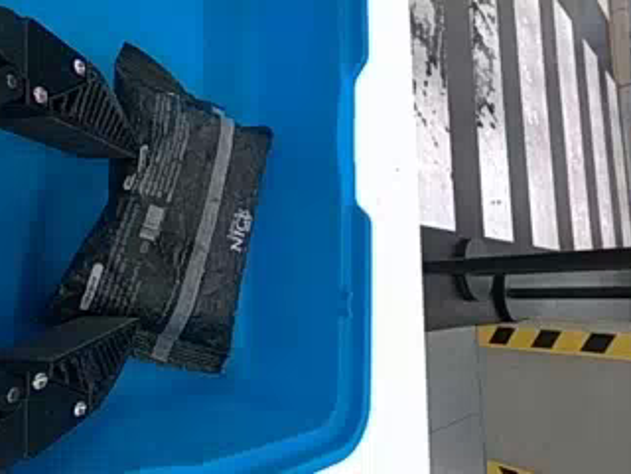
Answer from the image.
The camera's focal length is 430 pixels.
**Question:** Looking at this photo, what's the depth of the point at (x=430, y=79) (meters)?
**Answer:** about 2.108 m

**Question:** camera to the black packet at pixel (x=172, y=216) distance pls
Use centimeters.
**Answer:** about 18.8 cm

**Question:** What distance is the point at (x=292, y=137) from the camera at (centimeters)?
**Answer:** about 25.0 cm

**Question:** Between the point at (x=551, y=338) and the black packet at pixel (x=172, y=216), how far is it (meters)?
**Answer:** about 2.136 m

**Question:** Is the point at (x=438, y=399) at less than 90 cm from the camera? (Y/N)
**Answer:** N

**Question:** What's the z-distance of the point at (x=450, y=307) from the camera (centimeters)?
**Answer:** about 205.4 cm

